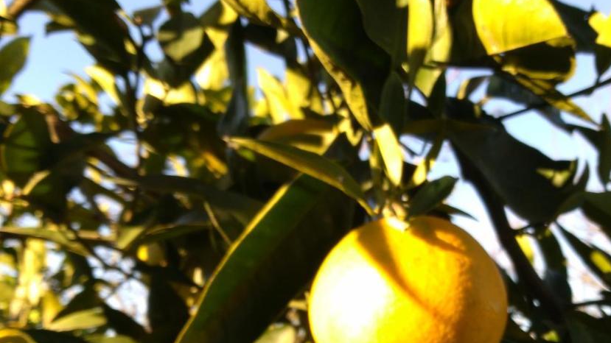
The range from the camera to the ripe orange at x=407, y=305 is 33.2 cm.
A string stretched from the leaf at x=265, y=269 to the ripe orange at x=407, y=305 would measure 6.7 cm.
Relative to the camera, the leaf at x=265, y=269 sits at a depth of 36.9 cm.
